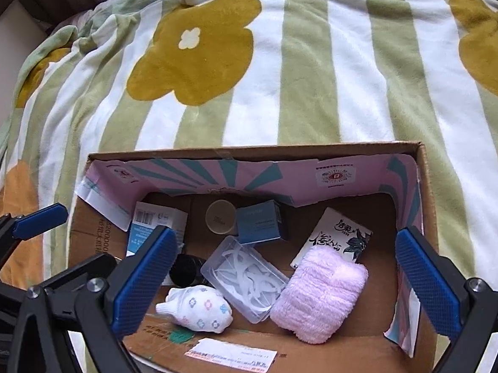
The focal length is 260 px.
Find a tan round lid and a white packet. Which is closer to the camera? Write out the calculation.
Tan round lid: pixel (219, 216), depth ≈ 21.9 cm
White packet: pixel (337, 235), depth ≈ 19.3 cm
Depths: 19.3 < 21.9
Answer: white packet
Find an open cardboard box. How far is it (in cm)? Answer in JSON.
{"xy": [242, 152], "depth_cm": 16.2}
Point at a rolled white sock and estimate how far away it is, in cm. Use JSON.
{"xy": [196, 307], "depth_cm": 15.9}
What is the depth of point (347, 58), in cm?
29.6
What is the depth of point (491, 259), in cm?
16.5
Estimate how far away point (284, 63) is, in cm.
30.3
